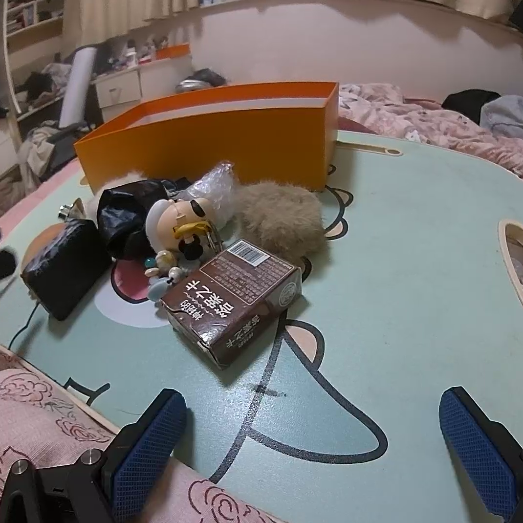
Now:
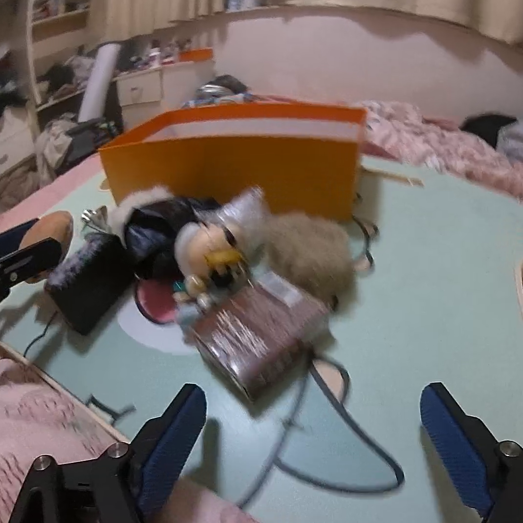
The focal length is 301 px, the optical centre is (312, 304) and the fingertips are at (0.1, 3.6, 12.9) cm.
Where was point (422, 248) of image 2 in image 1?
[399, 211]
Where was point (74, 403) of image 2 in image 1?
[52, 385]
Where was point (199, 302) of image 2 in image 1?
[169, 275]
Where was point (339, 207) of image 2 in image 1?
[311, 176]
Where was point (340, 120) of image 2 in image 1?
[312, 95]
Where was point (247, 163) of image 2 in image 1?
[217, 141]
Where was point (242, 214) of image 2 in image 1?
[211, 188]
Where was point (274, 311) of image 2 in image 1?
[243, 276]
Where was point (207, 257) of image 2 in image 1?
[176, 229]
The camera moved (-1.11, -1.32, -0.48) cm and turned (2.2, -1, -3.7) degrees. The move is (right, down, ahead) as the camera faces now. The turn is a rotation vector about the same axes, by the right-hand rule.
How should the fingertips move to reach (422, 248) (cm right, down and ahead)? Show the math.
In image 1: (399, 211)
Lens distortion: too large to triangulate
Depth ~ 20.9 cm
Right of the camera ~ 8.1 cm
Down from the camera ~ -4.1 cm
From the fingertips = (right, down, depth) - fingertips = (8.1, -4.1, 20.9) - (0.1, 3.6, 12.9) = (8.0, -7.7, 8.0) cm
Would closing now pinch that exact spot? no
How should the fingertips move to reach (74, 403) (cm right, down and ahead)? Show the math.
In image 1: (52, 385)
Lens distortion: too large to triangulate
Depth ~ 11.1 cm
Right of the camera ~ -12.1 cm
Down from the camera ~ 5.0 cm
From the fingertips = (right, down, depth) - fingertips = (-12.1, 5.0, 11.1) - (0.1, 3.6, 12.9) = (-12.2, 1.4, -1.8) cm
Would closing now pinch that exact spot? no
